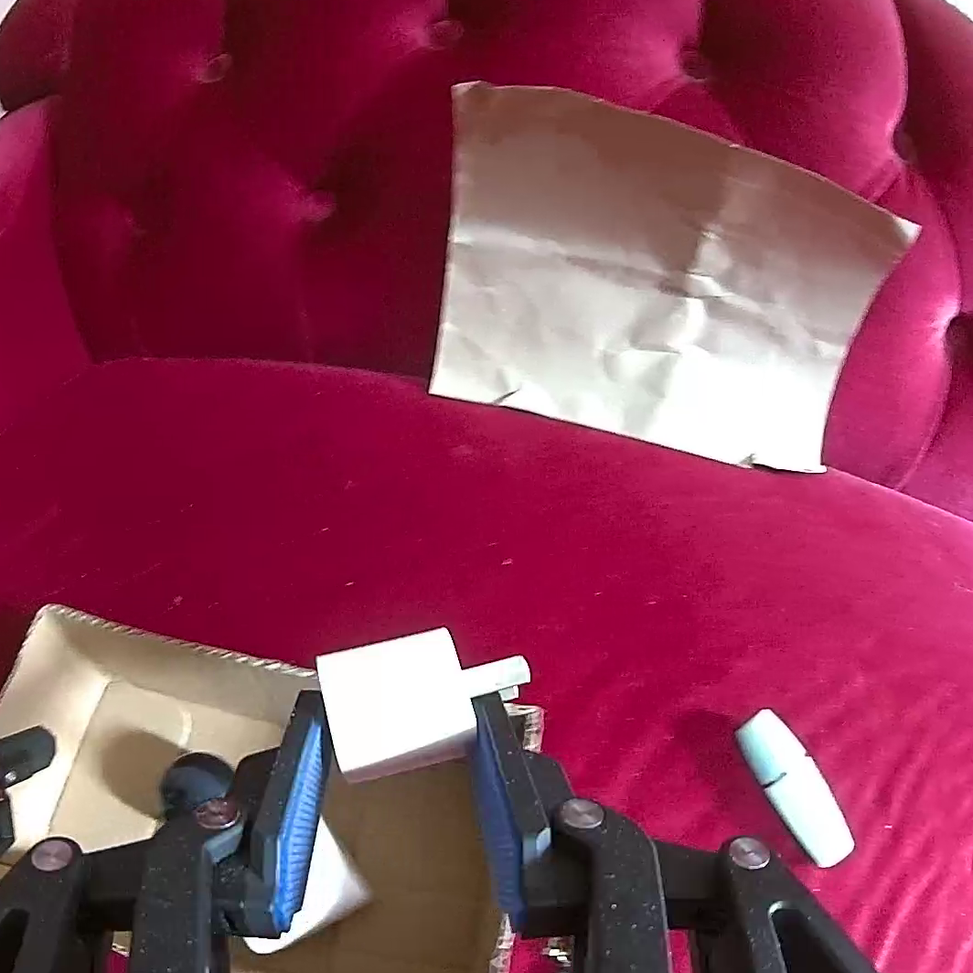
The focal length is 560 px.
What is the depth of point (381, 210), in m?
0.354
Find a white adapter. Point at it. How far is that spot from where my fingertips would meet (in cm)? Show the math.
Where the fingertips would meet: pixel (409, 722), depth ≈ 12.9 cm
White adapter: pixel (398, 711), depth ≈ 11.2 cm
Forward = object depth - fingertip depth = 11.2 - 12.9 = -1.7 cm
Right of the fingertips ≈ -0.2 cm
Down from the fingertips ≈ -0.7 cm
Straight-line distance = √(forward² + right² + down²) = √((-1.7)² + (-0.2)² + (-0.7)²) = 1.8 cm
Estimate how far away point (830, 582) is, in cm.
28.8
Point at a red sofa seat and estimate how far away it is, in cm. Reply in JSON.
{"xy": [503, 514], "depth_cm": 32.9}
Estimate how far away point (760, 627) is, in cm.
27.4
